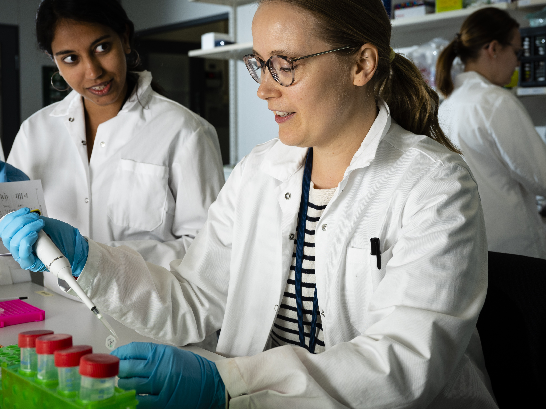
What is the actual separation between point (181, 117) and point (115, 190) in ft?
0.95

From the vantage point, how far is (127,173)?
1683 mm

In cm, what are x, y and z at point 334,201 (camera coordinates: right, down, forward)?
(12, -1, 113)

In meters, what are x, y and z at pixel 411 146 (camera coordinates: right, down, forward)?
(0.27, -0.11, 1.13)

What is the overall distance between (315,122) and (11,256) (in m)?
0.75

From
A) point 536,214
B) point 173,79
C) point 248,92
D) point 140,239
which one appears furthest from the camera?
point 173,79

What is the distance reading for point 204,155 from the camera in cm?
169

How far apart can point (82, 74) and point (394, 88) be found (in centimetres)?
88

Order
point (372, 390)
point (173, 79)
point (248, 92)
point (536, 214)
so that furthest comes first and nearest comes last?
point (173, 79) → point (248, 92) → point (536, 214) → point (372, 390)

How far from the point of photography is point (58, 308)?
140 centimetres

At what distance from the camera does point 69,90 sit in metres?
2.02

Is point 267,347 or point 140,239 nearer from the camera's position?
point 267,347

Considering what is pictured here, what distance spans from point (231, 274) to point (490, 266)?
529mm

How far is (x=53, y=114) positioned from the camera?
1781 millimetres

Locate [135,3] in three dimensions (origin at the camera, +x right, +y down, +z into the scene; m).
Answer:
(-1.37, -2.00, 5.72)

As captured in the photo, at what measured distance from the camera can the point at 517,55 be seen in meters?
2.52

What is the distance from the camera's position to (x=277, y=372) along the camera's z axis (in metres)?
0.88

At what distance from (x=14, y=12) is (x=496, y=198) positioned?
4.71 metres

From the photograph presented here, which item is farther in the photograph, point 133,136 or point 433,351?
point 133,136

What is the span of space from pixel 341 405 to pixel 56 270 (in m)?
0.51

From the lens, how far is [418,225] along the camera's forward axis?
3.31 ft

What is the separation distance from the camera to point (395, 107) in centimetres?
125
